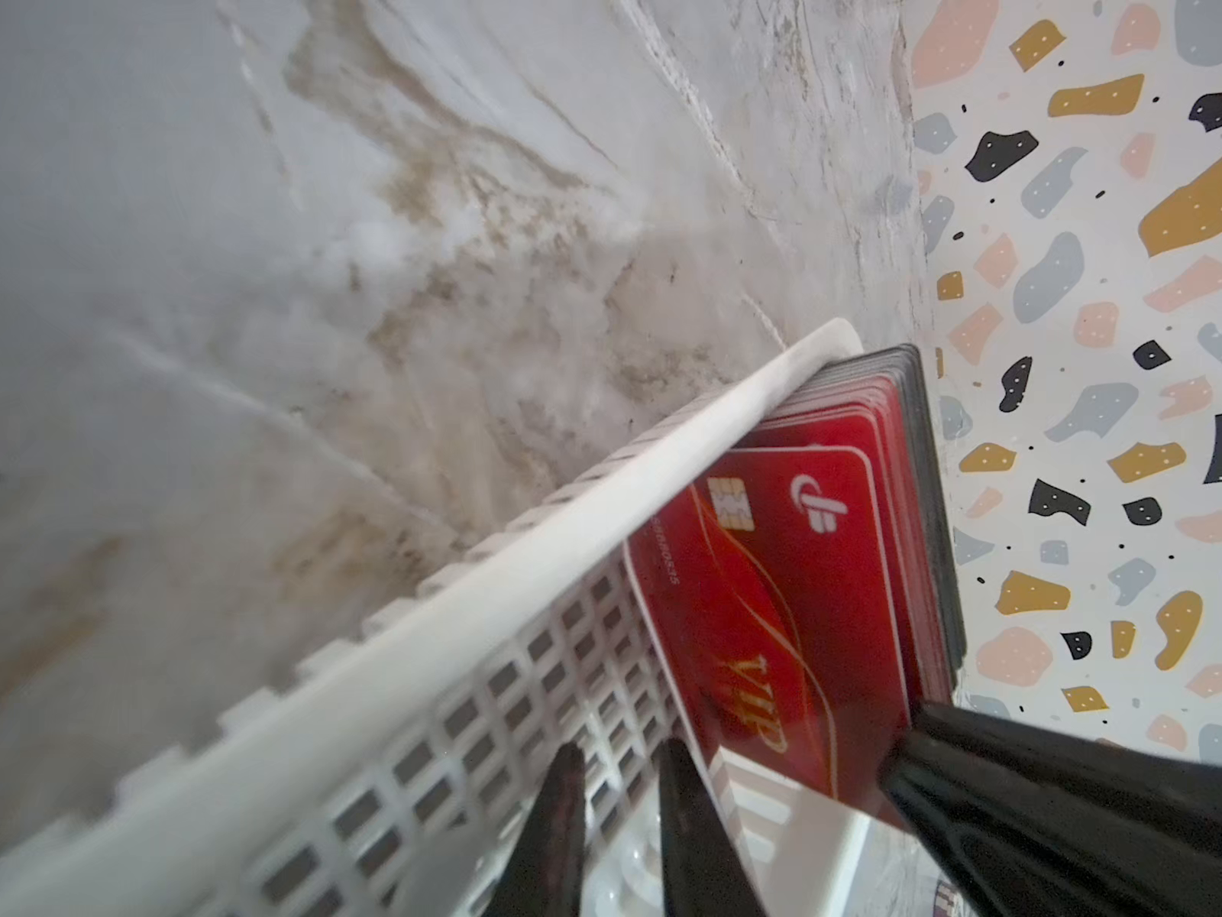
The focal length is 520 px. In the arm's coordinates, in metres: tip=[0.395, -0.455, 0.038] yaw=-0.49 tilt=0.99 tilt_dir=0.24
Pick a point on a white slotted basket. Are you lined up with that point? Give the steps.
White slotted basket: pixel (353, 804)
Going straight down, the gripper lands at: (562, 745)
Error right in the image ~ -0.041 m
Error up in the image ~ 0.003 m
Image right, in the arm's axes = (cos(yaw), sin(yaw)) = (cos(-0.49), sin(-0.49)) = (0.882, -0.471)
Image up, in the arm's axes = (-sin(yaw), cos(yaw)) = (0.471, 0.882)
Move = error right * image right + error up * image up = -0.041 * (0.882, -0.471) + 0.003 * (0.471, 0.882) = (-0.035, 0.022) m
New position = tip + move = (0.395, -0.455) + (-0.035, 0.022) = (0.360, -0.433) m
Length of the move = sqrt((-0.035)**2 + 0.022**2) = 0.041 m
Lined up (within 0.02 m)? 0.041 >= 0.02, so no
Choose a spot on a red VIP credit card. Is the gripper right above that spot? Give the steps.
Red VIP credit card: pixel (761, 568)
Going straight down, the gripper lands at: (562, 745)
Error right in the image ~ 0.026 m
Error up in the image ~ 0.033 m
Image right, in the arm's axes = (cos(yaw), sin(yaw)) = (cos(-0.49), sin(-0.49)) = (0.882, -0.471)
Image up, in the arm's axes = (-sin(yaw), cos(yaw)) = (0.471, 0.882)
Move = error right * image right + error up * image up = 0.026 * (0.882, -0.471) + 0.033 * (0.471, 0.882) = (0.038, 0.017) m
New position = tip + move = (0.395, -0.455) + (0.038, 0.017) = (0.433, -0.438) m
Length of the move = sqrt(0.038**2 + 0.017**2) = 0.042 m
Lined up (within 0.02 m)? 0.042 >= 0.02, so no
